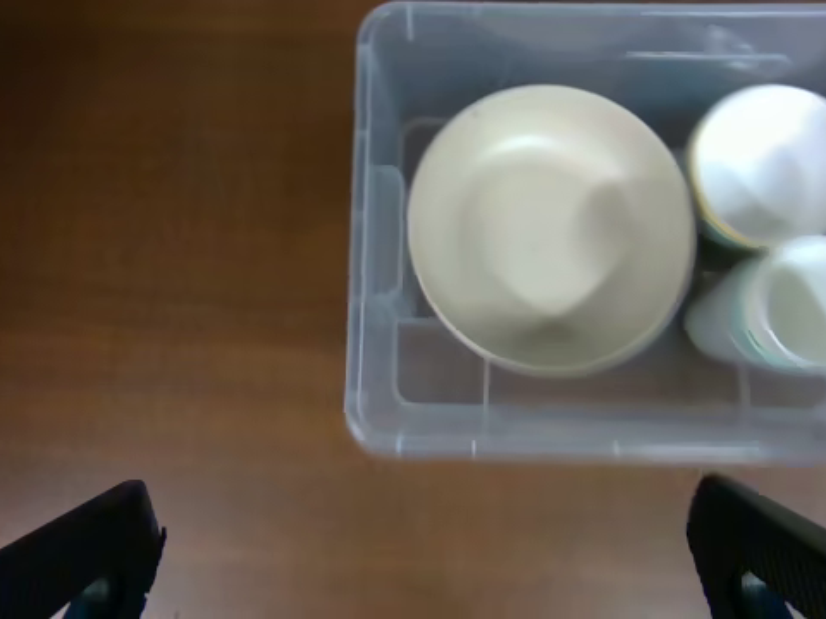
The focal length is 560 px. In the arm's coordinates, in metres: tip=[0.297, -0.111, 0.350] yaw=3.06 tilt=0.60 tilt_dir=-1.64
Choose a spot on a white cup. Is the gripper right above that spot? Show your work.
White cup: pixel (797, 317)
Spot straight below the gripper: (431, 417)
Gap right in the image ~ 0.219 m
Gap up in the image ~ 0.066 m
Image right, in the arm's axes = (cos(yaw), sin(yaw)) = (cos(3.06), sin(3.06)) = (-0.997, 0.082)
Image up, in the arm's axes = (-sin(yaw), cos(yaw)) = (-0.082, -0.997)
Move = gap right * image right + gap up * image up = 0.219 * (-0.997, 0.082) + 0.066 * (-0.082, -0.997) = (-0.224, -0.048) m
Target = tip + move = (0.297, -0.111) + (-0.224, -0.048) = (0.073, -0.159) m
Distance to move = sqrt((-0.224)**2 + (-0.048)**2) = 0.229 m
Lined up (within 0.02 m)? 0.229 >= 0.02, so no
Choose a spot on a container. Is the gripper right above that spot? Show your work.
Container: pixel (678, 406)
Spot straight below the gripper: (431, 417)
Gap right in the image ~ 0.199 m
Gap up in the image ~ 0.010 m
Image right, in the arm's axes = (cos(yaw), sin(yaw)) = (cos(3.06), sin(3.06)) = (-0.997, 0.082)
Image up, in the arm's axes = (-sin(yaw), cos(yaw)) = (-0.082, -0.997)
Move = gap right * image right + gap up * image up = 0.199 * (-0.997, 0.082) + 0.010 * (-0.082, -0.997) = (-0.199, 0.006) m
Target = tip + move = (0.297, -0.111) + (-0.199, 0.006) = (0.098, -0.105) m
Distance to move = sqrt((-0.199)**2 + 0.006**2) = 0.199 m
Lined up (within 0.02 m)? 0.199 >= 0.02, so no
